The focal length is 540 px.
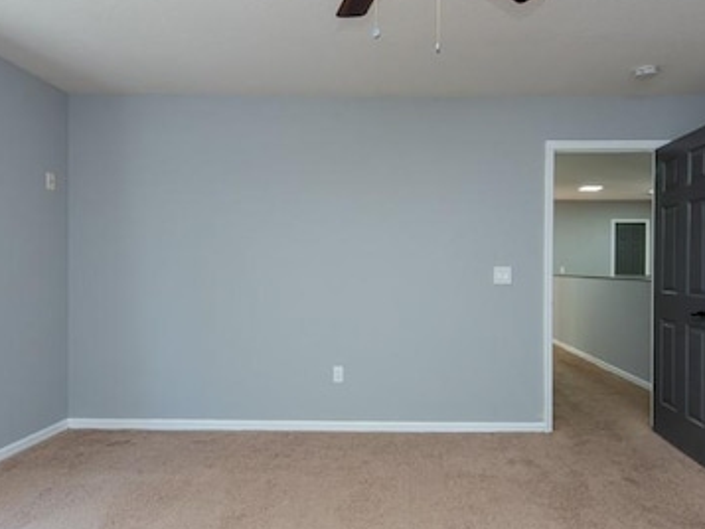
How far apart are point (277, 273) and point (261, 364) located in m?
0.65

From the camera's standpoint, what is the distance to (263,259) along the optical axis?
390cm

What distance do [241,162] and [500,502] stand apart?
9.04ft

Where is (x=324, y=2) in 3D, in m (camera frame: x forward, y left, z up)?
(2.48, 0.11, 1.19)

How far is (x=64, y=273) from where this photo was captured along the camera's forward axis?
3.98 metres

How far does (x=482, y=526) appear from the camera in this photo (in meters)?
2.38

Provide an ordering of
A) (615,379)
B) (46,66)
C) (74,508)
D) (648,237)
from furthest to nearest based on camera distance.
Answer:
(648,237), (615,379), (46,66), (74,508)

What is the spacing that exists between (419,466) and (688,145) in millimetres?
2531

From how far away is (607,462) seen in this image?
306 centimetres

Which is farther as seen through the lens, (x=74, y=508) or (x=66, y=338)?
(x=66, y=338)

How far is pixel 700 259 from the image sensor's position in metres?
3.01

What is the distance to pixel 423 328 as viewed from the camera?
3797mm

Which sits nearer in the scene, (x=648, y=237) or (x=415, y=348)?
(x=415, y=348)

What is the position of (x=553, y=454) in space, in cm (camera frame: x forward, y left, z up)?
(323, -126, -118)

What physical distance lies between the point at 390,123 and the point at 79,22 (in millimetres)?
1915

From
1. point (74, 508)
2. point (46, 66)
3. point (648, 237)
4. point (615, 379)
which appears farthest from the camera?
point (648, 237)

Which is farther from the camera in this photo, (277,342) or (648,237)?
(648,237)

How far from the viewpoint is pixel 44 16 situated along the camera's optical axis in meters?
2.77

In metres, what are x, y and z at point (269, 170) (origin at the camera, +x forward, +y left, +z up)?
(3.89, 0.57, 0.67)

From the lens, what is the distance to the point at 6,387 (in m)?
3.43

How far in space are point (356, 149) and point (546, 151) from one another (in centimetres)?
135

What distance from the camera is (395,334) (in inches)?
150

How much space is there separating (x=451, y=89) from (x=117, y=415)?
10.7 feet
